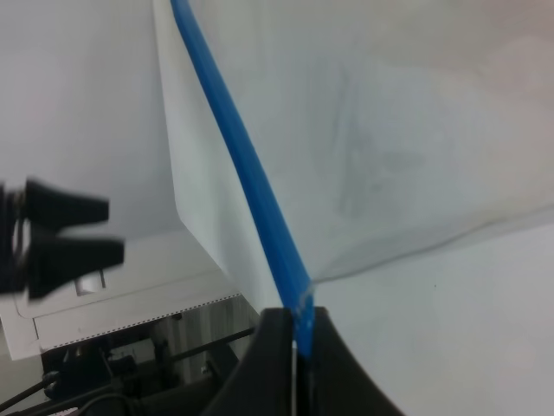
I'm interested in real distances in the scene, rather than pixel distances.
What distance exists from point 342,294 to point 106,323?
1037 mm

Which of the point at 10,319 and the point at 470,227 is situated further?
the point at 10,319

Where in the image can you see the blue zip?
[239, 165]

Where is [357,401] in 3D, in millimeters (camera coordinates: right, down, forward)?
(12, 29, 80)

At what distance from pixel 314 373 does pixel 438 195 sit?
0.217 m

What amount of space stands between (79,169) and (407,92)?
0.619 meters

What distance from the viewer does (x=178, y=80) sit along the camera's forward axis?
0.655 m

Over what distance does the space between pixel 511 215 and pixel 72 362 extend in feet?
10.496

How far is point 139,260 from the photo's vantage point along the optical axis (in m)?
1.248

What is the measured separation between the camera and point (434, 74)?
0.272 meters

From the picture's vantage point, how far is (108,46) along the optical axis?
72.7 centimetres

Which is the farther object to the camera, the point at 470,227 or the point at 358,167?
the point at 358,167

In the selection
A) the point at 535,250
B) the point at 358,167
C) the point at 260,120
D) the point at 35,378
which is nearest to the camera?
the point at 535,250

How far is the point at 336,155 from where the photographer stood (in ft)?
1.201

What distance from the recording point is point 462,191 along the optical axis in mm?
272

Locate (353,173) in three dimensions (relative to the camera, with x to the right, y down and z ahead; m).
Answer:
(0.050, -0.024, 0.353)

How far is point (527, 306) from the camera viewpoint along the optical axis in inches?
9.89

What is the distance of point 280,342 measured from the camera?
0.098 m
